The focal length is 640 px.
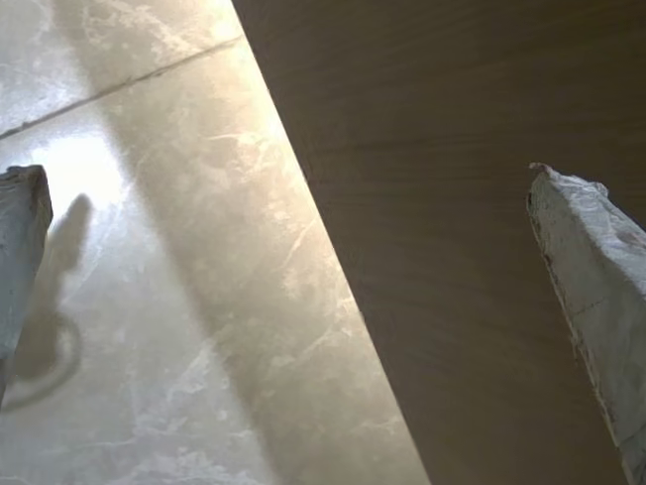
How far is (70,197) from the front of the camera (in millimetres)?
538

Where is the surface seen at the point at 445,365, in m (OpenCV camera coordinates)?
(0.068, 0.070, 0.378)

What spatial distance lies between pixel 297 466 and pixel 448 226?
0.43 m

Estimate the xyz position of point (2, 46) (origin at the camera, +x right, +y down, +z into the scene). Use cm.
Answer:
(-27.1, -16.6, 50.4)

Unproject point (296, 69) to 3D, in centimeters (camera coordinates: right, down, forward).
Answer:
(-1.6, -9.7, 36.0)

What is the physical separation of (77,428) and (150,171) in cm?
24.1

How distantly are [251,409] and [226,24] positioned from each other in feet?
1.23

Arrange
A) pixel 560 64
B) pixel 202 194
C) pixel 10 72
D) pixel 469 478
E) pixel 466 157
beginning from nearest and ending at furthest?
pixel 560 64, pixel 466 157, pixel 469 478, pixel 10 72, pixel 202 194

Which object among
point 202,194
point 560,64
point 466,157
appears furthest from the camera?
point 202,194

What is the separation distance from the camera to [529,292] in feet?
0.94

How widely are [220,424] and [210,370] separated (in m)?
0.06

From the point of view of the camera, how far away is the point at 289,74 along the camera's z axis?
370 mm

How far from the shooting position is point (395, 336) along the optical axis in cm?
41.5

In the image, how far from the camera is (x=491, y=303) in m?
0.31

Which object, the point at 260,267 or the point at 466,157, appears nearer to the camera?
the point at 466,157

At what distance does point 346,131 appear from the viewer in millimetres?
346

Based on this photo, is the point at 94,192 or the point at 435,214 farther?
the point at 94,192

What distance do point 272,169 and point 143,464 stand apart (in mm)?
306

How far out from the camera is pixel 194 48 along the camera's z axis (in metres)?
0.58

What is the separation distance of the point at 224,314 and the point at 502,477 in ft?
1.01

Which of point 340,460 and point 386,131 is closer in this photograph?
point 386,131

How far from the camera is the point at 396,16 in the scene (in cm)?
26.9

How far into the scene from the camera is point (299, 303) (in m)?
0.65
